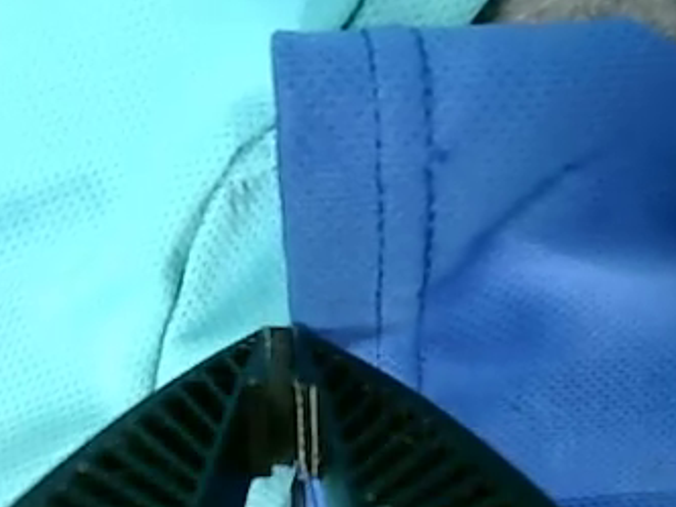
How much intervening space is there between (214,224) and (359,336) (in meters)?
0.03

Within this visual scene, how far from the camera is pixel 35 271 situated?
5.38 inches

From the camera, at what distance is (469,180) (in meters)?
0.11

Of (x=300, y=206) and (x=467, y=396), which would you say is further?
(x=467, y=396)

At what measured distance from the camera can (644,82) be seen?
11.0 cm

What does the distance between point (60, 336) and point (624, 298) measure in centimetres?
8.2

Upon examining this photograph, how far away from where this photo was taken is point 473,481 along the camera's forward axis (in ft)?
0.32

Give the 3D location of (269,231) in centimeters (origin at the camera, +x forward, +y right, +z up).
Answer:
(13.3, -1.0, 0.3)

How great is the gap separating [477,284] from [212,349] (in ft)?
0.13

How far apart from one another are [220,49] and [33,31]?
25mm

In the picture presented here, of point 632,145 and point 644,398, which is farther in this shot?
point 644,398

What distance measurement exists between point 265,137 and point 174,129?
0.01 m

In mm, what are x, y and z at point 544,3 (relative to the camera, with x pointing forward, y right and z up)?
(125, 28, 34)

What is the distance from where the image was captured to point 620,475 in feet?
0.49

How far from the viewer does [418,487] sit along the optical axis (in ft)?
0.32

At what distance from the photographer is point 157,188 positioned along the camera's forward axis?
13.0 cm

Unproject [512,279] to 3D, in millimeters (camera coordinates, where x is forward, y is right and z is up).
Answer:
(128, 24, -4)

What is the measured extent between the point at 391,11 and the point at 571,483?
0.08 metres

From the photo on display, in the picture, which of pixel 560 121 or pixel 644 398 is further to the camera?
pixel 644 398

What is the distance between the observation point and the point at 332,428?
0.11 meters

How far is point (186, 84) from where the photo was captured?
0.409ft
